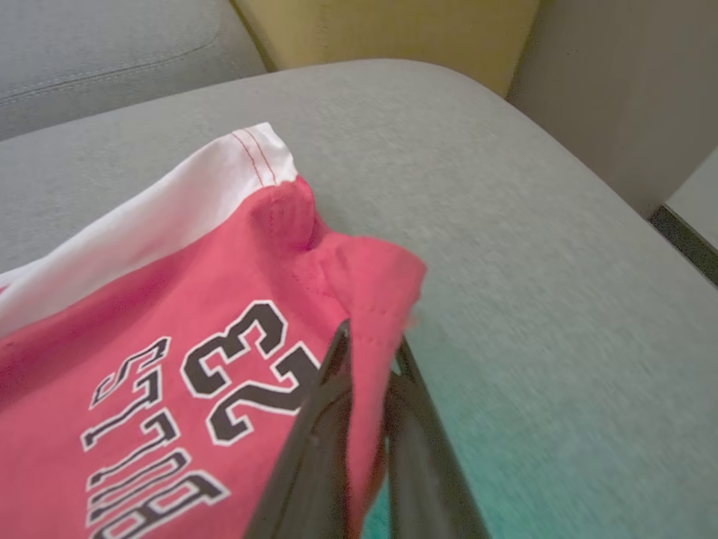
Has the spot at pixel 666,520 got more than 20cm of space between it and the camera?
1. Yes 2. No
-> 2
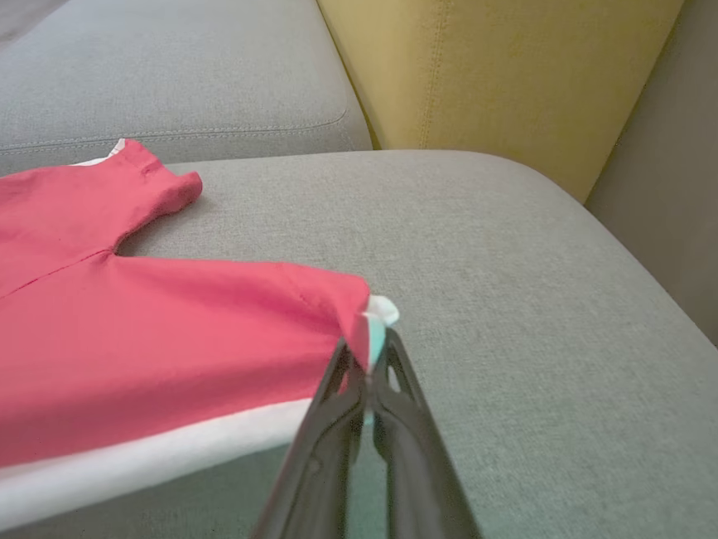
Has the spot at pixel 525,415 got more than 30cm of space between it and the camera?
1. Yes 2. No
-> 2
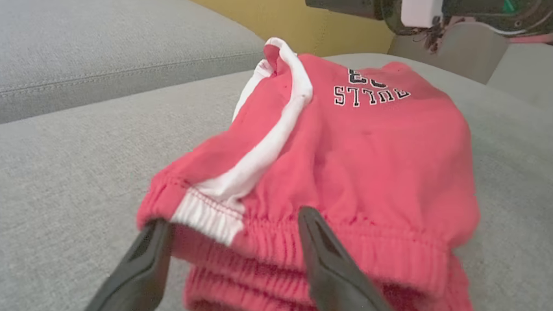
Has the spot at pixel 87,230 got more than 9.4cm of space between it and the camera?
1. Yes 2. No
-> 1
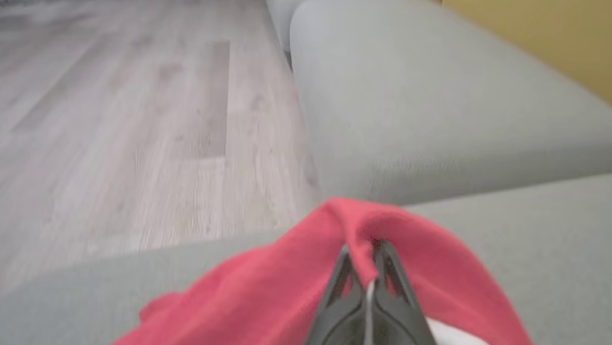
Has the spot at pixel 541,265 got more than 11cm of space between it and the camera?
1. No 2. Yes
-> 2
